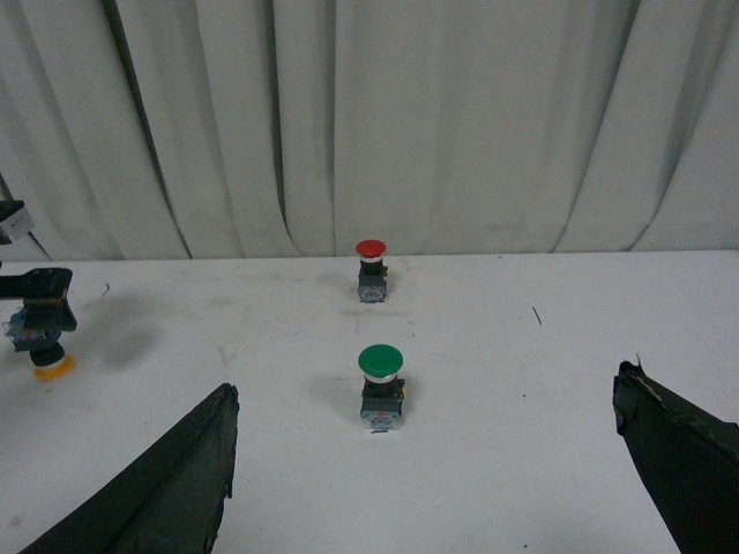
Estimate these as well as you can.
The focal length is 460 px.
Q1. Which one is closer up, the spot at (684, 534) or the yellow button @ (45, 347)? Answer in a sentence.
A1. I'd say the spot at (684, 534).

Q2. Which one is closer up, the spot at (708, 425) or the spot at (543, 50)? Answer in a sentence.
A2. I'd say the spot at (708, 425).

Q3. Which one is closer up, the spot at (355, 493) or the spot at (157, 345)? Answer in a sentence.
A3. I'd say the spot at (355, 493).

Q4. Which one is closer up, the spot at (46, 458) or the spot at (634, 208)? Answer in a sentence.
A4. I'd say the spot at (46, 458).

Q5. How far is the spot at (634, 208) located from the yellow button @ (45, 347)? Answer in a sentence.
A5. They're about 73.8 centimetres apart.

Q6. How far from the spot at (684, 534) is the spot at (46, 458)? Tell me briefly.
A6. ~48.3 centimetres

